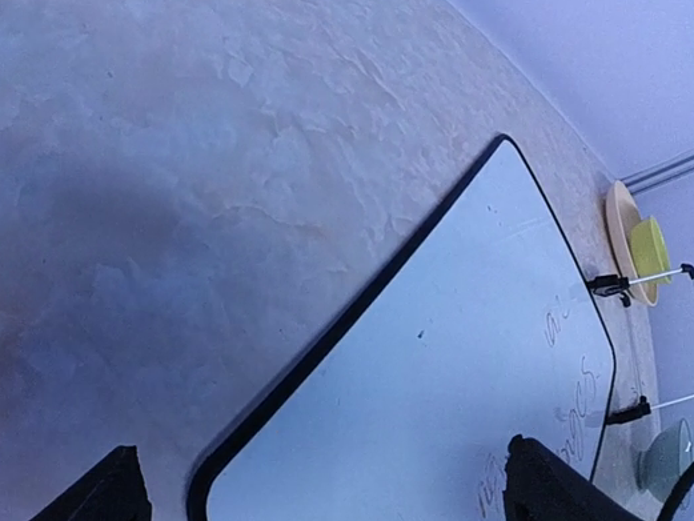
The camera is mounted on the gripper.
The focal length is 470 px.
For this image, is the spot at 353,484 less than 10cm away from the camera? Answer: nope
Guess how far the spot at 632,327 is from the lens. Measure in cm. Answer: About 57.9cm from the camera.
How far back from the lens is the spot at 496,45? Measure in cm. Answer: 51.4cm, roughly.
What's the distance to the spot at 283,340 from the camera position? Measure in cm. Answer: Depth: 19.7cm.
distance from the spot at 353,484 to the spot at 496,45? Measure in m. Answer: Somewhere around 0.512m.
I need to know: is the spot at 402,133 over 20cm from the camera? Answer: yep
